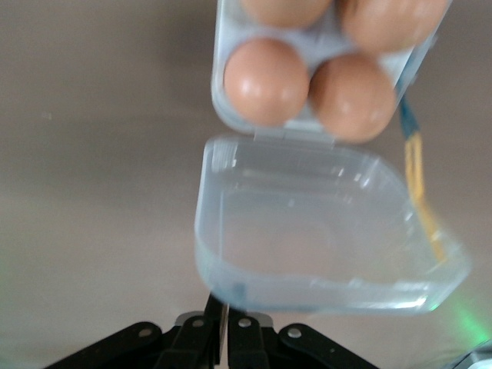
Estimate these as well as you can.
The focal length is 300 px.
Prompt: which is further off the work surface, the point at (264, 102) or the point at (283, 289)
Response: Of the point at (264, 102) and the point at (283, 289), the point at (283, 289) is higher.

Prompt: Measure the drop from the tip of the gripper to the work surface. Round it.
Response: To bring its tips level with the work surface, the hand must descend 10 cm.

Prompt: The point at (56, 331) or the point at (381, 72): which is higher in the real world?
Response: Of the point at (56, 331) and the point at (381, 72), the point at (381, 72) is higher.

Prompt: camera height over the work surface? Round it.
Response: The lens's height over the work surface is 19 cm.

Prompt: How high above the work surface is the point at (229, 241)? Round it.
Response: Relative to the work surface, the height of the point at (229, 241) is 5 cm.

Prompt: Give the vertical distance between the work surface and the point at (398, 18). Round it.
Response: The point at (398, 18) is 5 cm above the work surface.

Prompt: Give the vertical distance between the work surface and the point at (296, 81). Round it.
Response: The point at (296, 81) is 5 cm above the work surface.

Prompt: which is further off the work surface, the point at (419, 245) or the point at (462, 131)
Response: The one that's higher is the point at (419, 245).

